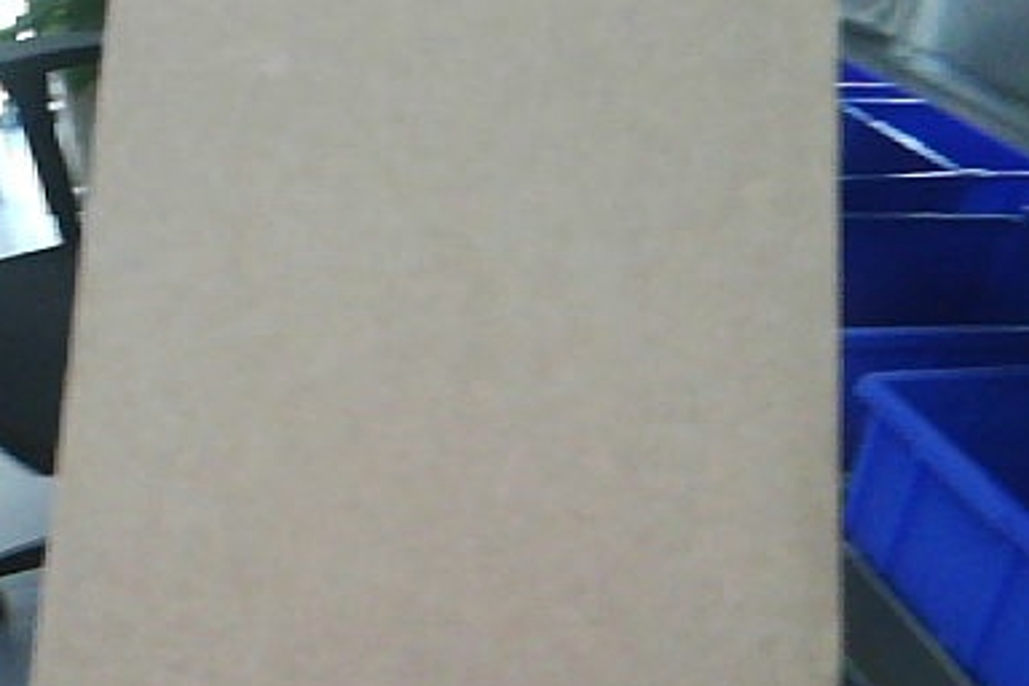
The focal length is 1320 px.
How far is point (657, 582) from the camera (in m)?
0.078
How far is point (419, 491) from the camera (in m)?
0.079
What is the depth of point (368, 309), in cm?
8.1
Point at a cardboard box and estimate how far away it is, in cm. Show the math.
Pixel: (448, 360)
Edge pixels: (60, 466), (840, 466)
Size in pixels = 840 - 60 = 780 px
Physical size ≈ 4.6 cm
Distance from the camera = focal length * physical size / size in pixels = 1320 * 4.6 / 780 = 7.8 cm
